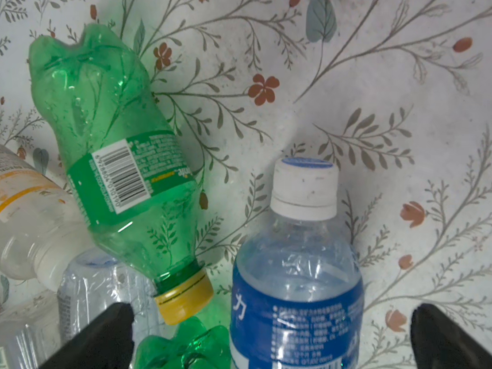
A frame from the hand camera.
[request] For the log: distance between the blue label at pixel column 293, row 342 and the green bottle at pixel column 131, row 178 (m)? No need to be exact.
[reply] 0.10m.
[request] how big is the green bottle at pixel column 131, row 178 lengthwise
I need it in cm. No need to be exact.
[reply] 15cm.
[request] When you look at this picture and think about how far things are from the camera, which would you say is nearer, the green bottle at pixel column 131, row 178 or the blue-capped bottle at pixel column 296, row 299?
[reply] The blue-capped bottle.
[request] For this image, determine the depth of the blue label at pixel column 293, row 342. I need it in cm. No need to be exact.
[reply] 12cm.
